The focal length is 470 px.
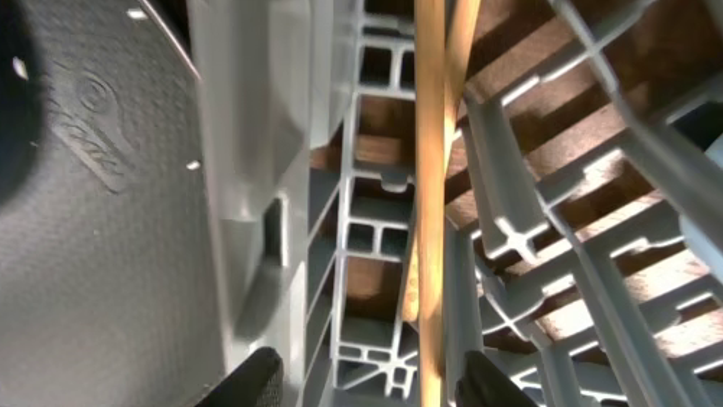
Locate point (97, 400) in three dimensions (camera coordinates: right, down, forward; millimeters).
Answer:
(-162, 121, 287)

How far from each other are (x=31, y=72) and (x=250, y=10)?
16.3 cm

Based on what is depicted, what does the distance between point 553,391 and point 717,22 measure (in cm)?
14.6

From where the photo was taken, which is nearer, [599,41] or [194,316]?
[599,41]

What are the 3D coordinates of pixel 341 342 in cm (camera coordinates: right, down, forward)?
(-0.9, 6.4, 21.5)

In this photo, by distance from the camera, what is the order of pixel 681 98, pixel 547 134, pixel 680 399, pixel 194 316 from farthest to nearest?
pixel 194 316 > pixel 547 134 > pixel 681 98 > pixel 680 399

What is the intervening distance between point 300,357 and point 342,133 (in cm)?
7.9

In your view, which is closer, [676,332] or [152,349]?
[676,332]

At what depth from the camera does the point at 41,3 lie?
0.17m

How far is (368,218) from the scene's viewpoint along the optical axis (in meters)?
0.18

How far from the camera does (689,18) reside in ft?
0.48

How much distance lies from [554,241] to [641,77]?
0.07 metres

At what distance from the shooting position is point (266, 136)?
89 mm

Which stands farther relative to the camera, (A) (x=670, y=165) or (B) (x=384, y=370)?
(B) (x=384, y=370)

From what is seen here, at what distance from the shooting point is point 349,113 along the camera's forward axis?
0.16 meters

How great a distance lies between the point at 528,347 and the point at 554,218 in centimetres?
8.2

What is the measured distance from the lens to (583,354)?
0.22 m

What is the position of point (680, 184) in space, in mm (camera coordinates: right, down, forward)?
(84, -5, 121)

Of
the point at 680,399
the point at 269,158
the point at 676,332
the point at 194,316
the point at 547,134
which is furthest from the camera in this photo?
the point at 194,316

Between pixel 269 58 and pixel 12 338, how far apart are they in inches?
11.09

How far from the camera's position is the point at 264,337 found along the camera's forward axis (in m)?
0.11

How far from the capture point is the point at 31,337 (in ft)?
0.88

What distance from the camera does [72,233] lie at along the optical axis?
0.740 ft
